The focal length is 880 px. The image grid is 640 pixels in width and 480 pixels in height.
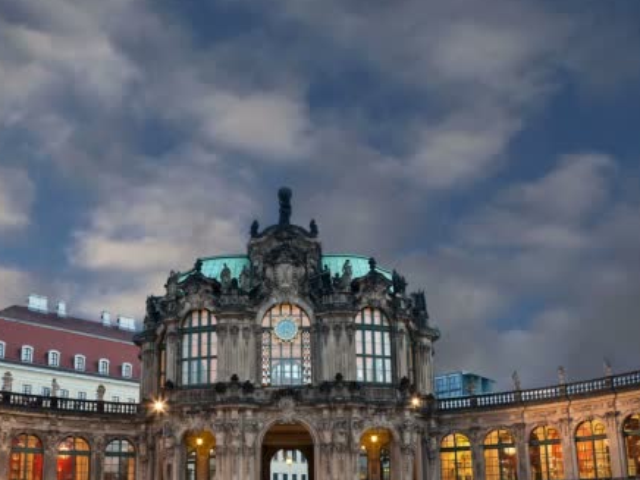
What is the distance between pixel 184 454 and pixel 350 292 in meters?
17.5

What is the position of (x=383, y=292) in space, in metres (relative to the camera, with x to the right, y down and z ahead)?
(4.96, 4.13, 68.92)

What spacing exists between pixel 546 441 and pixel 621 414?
639 centimetres

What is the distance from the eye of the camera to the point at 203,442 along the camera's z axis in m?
68.7

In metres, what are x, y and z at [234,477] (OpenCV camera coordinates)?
(-6.20, 17.18, 63.48)

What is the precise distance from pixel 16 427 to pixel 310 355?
2298cm

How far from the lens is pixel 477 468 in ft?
229

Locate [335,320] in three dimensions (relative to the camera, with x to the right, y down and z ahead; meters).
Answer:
(1.17, 6.18, 67.46)

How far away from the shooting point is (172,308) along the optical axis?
2738 inches

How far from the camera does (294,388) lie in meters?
65.7

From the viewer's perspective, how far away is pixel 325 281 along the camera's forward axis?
68875mm

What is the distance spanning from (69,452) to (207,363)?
1338 centimetres

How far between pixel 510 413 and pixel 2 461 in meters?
38.9

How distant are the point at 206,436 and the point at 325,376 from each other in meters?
10.4

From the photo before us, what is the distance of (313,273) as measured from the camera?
69.6 m

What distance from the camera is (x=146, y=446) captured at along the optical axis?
7025 cm

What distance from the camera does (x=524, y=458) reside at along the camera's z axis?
224 ft

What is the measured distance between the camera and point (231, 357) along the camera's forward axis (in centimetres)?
6647
